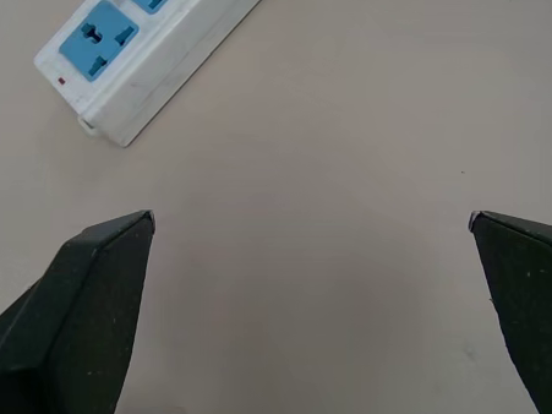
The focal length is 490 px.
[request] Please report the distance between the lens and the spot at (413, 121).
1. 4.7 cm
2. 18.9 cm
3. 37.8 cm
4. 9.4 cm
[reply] 2
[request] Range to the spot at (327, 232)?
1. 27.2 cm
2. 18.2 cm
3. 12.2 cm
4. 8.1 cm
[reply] 2
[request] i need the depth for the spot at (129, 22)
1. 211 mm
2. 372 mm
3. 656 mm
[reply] 1
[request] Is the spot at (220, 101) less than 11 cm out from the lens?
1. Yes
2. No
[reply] 2
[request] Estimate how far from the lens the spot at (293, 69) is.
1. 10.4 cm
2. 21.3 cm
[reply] 2
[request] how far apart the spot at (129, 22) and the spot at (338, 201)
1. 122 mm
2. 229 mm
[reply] 1
